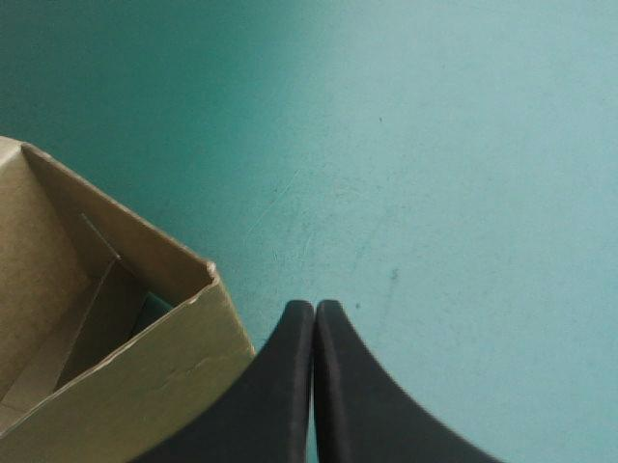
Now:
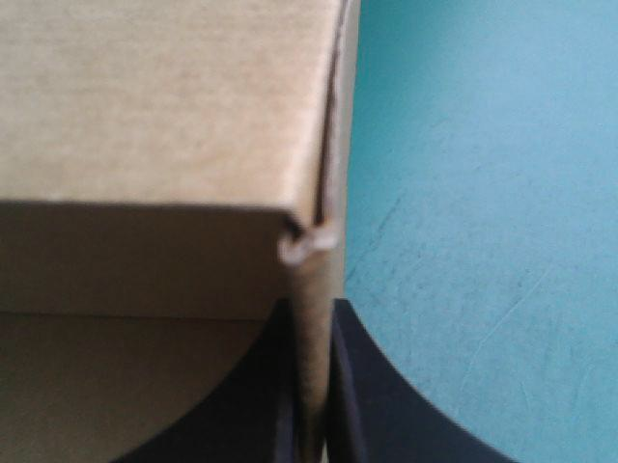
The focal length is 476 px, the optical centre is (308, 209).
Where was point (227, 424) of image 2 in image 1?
on the gripper
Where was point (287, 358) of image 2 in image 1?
on the gripper
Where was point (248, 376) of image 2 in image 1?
on the gripper
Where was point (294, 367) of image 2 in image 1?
on the gripper
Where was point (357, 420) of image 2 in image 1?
on the gripper
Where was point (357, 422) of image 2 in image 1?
on the gripper
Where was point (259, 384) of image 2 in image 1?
on the gripper
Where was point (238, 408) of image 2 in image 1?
on the gripper
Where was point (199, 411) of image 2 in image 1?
on the gripper
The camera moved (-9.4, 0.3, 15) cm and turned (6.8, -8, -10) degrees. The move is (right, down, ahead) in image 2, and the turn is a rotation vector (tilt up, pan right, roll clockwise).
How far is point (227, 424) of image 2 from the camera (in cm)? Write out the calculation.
In image 1: it moves with the camera, so can't triangulate
Depth by eye ≈ 6.8 cm
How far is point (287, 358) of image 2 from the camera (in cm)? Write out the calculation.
In image 1: it moves with the camera, so can't triangulate
Depth by eye ≈ 8.9 cm
